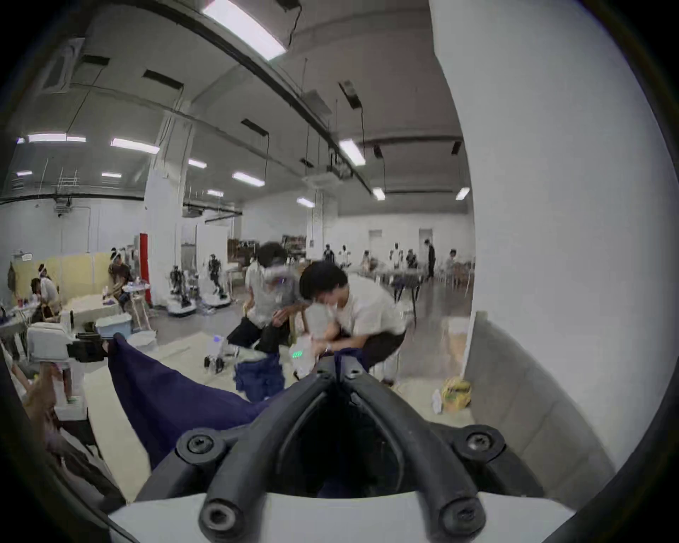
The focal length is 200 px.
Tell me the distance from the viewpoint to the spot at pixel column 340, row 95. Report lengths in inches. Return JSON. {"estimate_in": 157.0}
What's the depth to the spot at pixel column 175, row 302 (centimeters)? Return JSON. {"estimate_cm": 298.7}
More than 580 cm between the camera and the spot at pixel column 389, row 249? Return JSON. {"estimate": true}
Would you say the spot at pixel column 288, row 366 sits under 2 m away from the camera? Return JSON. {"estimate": true}
